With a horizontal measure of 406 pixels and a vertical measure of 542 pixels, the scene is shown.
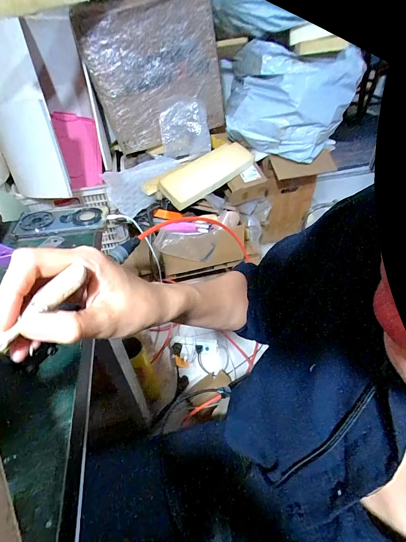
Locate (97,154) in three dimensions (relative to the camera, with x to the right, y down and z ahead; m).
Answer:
(-0.510, -0.563, 1.398)

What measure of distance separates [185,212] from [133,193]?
0.24 m

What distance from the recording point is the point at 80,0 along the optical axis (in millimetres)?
1052

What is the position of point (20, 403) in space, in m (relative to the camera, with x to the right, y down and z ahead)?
(-0.185, 0.134, 0.292)

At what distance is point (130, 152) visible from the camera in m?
1.40

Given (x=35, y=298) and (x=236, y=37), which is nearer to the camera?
(x=35, y=298)

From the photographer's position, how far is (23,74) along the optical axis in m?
1.04

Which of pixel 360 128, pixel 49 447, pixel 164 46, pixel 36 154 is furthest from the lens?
pixel 360 128

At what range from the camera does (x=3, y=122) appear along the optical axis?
975mm

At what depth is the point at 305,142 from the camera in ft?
4.14

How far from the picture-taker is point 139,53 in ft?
4.17

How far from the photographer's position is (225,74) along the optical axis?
1463 mm

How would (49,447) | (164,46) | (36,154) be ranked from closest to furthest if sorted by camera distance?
(49,447) → (36,154) → (164,46)

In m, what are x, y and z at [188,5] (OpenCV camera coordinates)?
(-0.056, -1.008, 1.099)

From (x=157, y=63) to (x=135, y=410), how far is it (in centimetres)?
141.2

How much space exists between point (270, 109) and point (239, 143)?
0.681 ft

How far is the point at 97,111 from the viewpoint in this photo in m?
1.24

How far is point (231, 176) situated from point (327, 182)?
59.84 inches

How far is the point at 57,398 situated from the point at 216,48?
1.53 metres

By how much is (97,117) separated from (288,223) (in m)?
1.12

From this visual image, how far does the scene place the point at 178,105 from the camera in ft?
4.31

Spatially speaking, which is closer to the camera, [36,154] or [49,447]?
[49,447]

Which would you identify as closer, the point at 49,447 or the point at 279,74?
the point at 49,447
